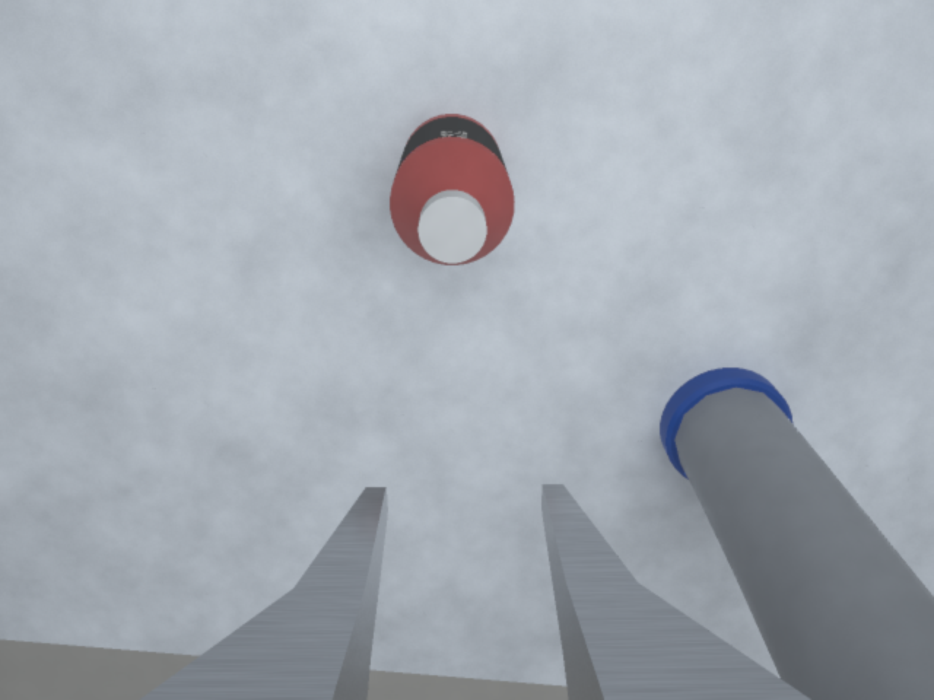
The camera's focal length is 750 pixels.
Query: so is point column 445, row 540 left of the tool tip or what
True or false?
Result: True
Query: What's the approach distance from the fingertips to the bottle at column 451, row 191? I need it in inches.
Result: 8 inches forward.
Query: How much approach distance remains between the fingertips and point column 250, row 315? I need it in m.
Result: Close to 0.35 meters.
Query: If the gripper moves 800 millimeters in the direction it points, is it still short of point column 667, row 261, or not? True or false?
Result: False
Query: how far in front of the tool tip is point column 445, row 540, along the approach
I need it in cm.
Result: Around 35 centimeters to go.
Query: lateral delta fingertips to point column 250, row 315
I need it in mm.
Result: 141 millimeters to the left.
